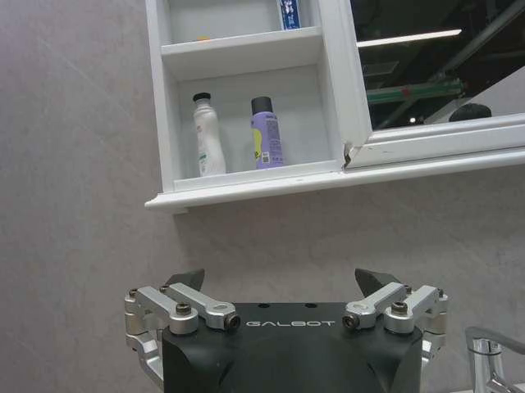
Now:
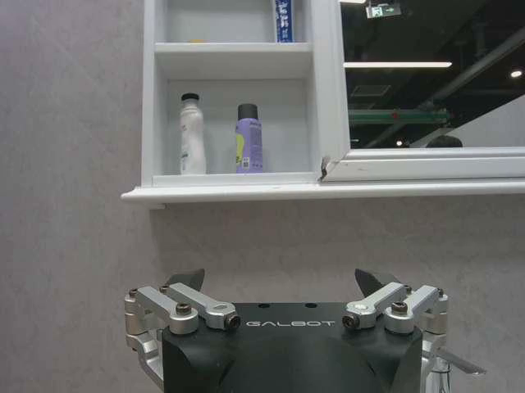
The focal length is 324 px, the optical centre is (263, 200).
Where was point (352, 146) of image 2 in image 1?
[373, 129]
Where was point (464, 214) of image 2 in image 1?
[498, 188]
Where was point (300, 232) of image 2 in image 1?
[327, 222]
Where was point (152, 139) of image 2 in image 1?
[169, 144]
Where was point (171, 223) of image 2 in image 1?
[195, 227]
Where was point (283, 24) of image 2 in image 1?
[288, 11]
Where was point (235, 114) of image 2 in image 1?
[248, 109]
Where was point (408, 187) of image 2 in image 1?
[438, 166]
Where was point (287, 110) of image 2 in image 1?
[301, 99]
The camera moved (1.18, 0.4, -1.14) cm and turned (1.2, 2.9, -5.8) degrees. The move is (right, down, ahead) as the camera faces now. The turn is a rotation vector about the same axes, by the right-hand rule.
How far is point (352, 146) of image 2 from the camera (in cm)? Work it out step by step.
Same point in image 1: (373, 129)
Lens distortion: small
With the camera's turn undone = (373, 129) rotated by (-1.2, -2.9, 5.8) degrees = (361, 148)
Parallax in x = 361 - 352 = 9 px, too small to triangulate
Depth ≈ 54.5 cm
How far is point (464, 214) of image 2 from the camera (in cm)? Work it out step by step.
Same point in image 1: (498, 188)
Lens distortion: small
With the camera's turn undone = (498, 188) rotated by (-1.2, -2.9, 5.8) degrees = (474, 217)
Parallax in x = 474 - 464 = 10 px
Pixels from centre = 474 - 263 = 211 px
Depth = (focal length × move right - pixels from centre × move ahead) / parallax = (324 × 1.18 - 211 × (-1.14)) / 10 = (382.32 - (-240.54)) / 10 = 622.86 / 10 = 62.3 cm
